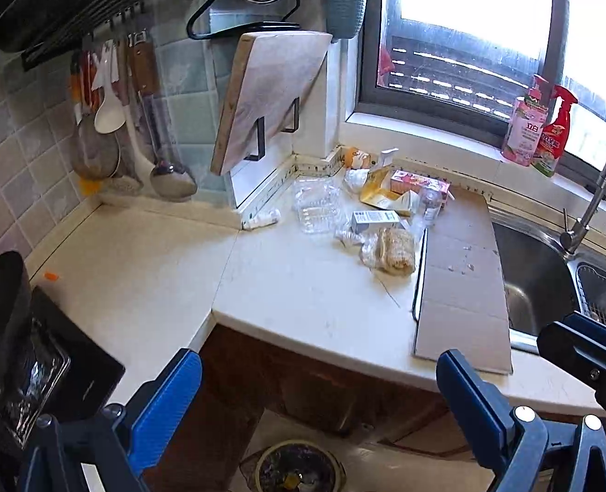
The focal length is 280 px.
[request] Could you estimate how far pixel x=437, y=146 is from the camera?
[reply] approx. 66.0 cm
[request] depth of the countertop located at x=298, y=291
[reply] approx. 44.8 cm
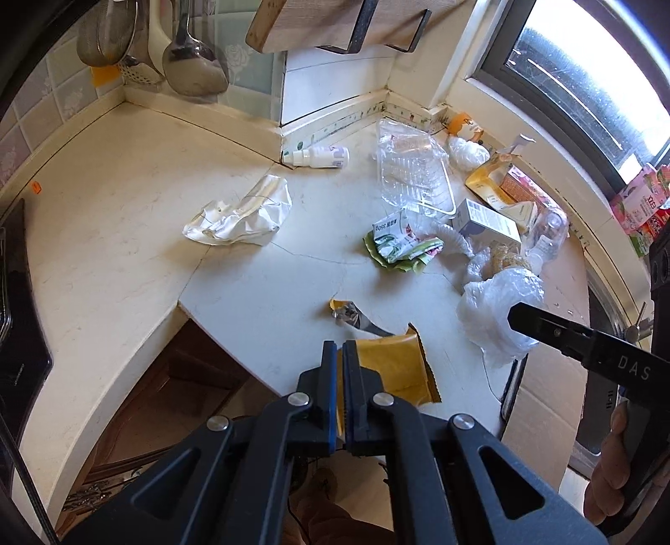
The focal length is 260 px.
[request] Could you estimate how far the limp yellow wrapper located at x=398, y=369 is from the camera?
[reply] approx. 17.2 cm
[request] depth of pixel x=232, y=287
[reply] approx. 20.2 cm
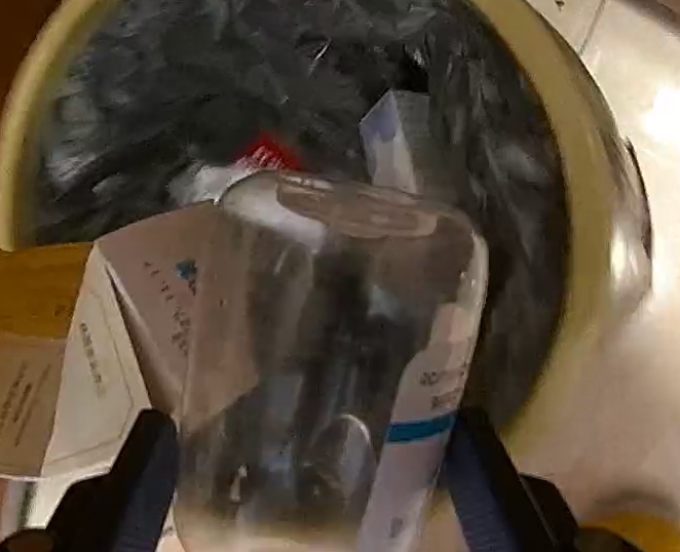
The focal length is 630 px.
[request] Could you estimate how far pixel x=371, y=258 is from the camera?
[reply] approx. 9.6 cm
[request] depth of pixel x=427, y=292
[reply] approx. 9.8 cm
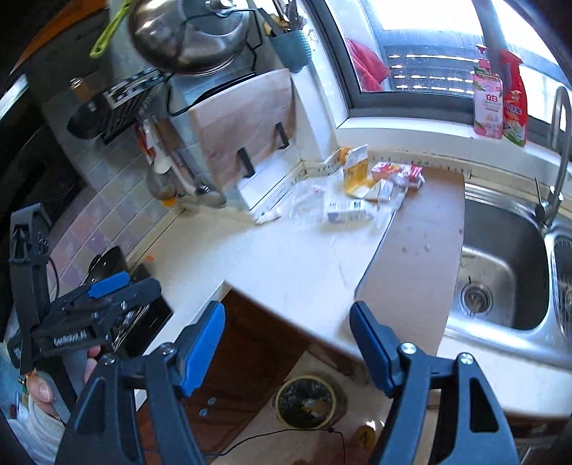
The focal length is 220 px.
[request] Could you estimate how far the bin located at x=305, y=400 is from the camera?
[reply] approx. 76.8 cm
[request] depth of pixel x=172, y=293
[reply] approx. 56.6 cm
